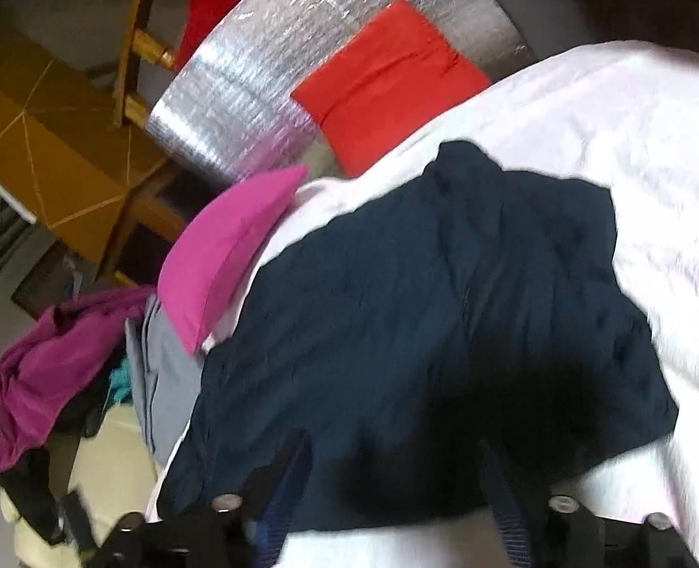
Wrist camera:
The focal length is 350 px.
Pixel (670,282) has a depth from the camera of 5.5 inches.
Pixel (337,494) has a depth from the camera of 7.3 inches.
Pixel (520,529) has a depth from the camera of 2.4 inches.
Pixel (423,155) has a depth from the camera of 20.6 inches.
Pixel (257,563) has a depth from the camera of 2.4 inches.
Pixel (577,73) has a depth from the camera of 14.4 inches.
